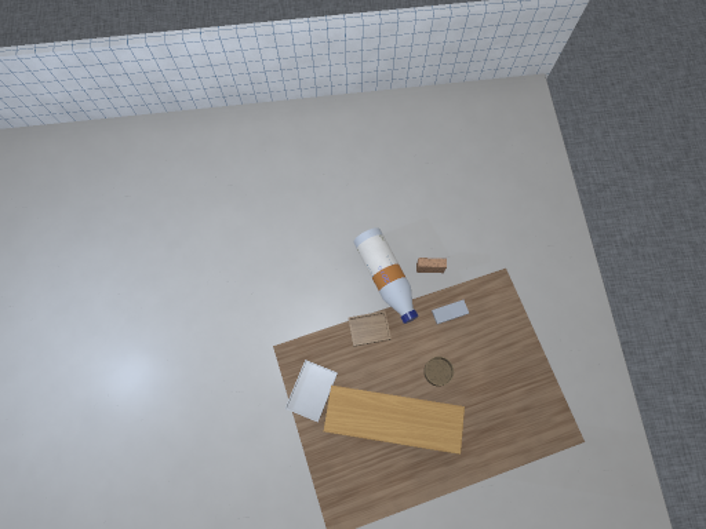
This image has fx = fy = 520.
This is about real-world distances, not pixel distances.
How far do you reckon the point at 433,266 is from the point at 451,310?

about 8.8cm

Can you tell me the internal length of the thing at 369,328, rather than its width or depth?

about 6.3cm

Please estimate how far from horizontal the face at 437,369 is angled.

about 0°

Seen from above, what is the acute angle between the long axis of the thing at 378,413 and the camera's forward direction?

about 81°

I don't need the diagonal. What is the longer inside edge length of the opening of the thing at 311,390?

about 8.7cm

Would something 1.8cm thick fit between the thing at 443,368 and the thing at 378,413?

yes

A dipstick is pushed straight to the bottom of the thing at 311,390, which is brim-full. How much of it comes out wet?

about 0.8cm

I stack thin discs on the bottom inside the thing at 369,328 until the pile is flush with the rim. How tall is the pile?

about 0.8cm

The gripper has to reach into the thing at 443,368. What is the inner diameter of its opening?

about 4.7cm

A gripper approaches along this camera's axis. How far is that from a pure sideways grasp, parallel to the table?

about 72°

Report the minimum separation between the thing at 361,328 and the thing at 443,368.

about 7.5cm

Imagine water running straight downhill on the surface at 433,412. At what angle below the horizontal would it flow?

about 0°

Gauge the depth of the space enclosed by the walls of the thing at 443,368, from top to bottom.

about 1.6cm

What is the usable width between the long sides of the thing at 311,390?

about 5.8cm

